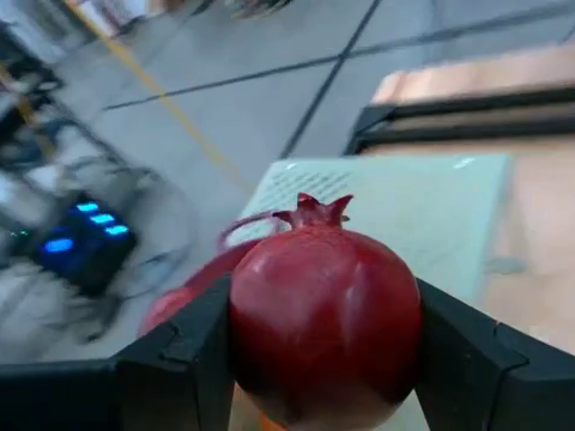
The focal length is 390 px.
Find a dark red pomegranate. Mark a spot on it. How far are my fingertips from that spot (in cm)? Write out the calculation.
Where the fingertips would meet: pixel (319, 287), depth ≈ 11.0 cm
Dark red pomegranate: pixel (325, 316), depth ≈ 7.2 cm
Forward = object depth - fingertip depth = 7.2 - 11.0 = -3.8 cm
Right of the fingertips ≈ -0.2 cm
Down from the fingertips ≈ -0.1 cm
Distance = sqrt(forward^2 + right^2 + down^2) = sqrt((-3.8)^2 + (-0.2)^2 + (-0.1)^2) = 3.8 cm
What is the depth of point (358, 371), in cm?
7.2
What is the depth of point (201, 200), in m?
2.326
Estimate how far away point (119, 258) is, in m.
2.300
